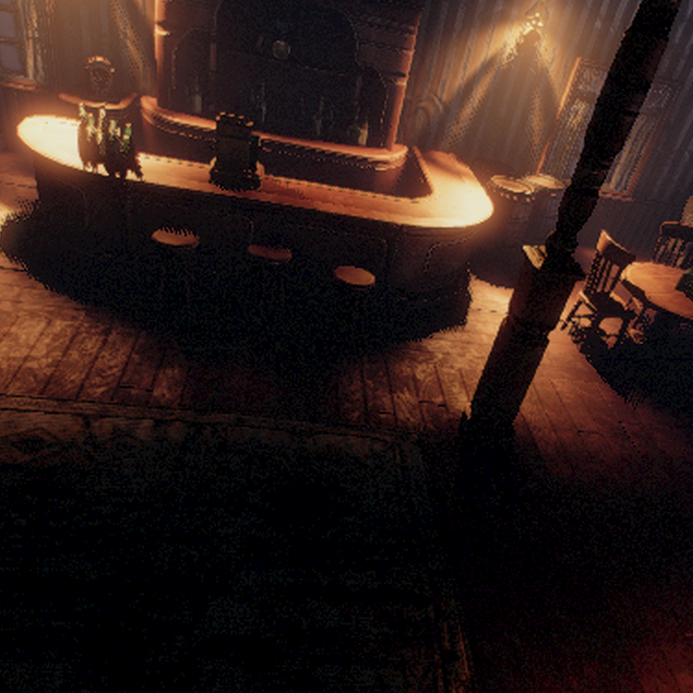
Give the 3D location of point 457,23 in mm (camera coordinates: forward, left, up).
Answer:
(7722, -1417, 4022)

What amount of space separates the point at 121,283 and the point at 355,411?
109 inches

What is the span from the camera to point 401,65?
7.59 metres

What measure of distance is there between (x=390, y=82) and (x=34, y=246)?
459 cm

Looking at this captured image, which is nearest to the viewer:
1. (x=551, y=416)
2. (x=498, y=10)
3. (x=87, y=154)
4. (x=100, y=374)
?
(x=100, y=374)

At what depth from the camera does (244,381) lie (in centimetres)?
506

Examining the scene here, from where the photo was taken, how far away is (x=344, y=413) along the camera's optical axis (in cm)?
493

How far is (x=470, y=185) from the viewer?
747 centimetres

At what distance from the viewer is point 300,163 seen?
7757 mm

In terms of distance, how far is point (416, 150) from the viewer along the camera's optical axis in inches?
329

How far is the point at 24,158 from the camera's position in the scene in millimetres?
8214

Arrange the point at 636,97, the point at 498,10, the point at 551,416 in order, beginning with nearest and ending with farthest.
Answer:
the point at 636,97 → the point at 551,416 → the point at 498,10

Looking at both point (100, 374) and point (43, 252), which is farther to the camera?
point (43, 252)

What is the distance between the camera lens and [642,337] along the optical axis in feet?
22.5

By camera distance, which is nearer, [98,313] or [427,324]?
[98,313]

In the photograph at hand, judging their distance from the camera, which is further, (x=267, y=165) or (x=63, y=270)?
(x=267, y=165)

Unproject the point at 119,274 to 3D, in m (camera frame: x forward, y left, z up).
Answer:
(6.17, 2.27, 0.70)

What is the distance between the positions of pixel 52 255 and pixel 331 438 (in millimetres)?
3671

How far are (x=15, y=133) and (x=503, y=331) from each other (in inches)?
282

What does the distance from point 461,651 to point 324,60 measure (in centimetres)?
712

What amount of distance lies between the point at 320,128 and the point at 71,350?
449 centimetres

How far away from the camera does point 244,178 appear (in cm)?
599

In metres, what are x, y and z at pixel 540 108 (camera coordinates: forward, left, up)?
(8.30, -2.69, 3.25)
